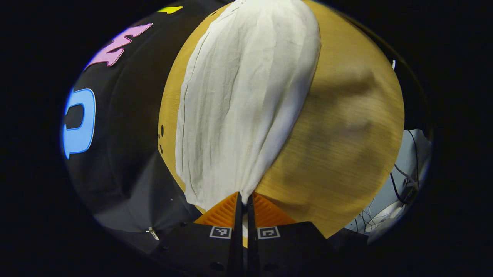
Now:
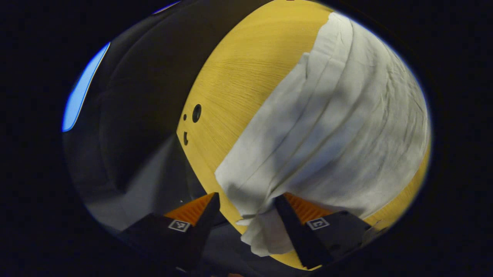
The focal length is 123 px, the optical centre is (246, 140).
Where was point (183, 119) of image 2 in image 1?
[158, 137]
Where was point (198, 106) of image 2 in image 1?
[162, 126]
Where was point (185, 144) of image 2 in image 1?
[161, 153]
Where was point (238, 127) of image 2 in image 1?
[173, 130]
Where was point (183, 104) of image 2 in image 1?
[157, 128]
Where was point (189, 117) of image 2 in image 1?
[160, 134]
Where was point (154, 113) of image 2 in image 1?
[140, 136]
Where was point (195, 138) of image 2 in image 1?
[165, 147]
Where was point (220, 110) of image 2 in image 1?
[168, 124]
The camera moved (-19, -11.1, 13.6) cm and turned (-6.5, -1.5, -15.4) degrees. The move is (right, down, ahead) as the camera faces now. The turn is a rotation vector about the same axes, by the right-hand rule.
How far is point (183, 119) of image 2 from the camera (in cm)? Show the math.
In image 1: (158, 137)
Lens distortion: too large to triangulate
Depth by eye ≈ 39.0 cm
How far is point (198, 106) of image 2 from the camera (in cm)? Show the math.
In image 1: (162, 126)
Lens distortion: too large to triangulate
Depth by eye ≈ 32.0 cm
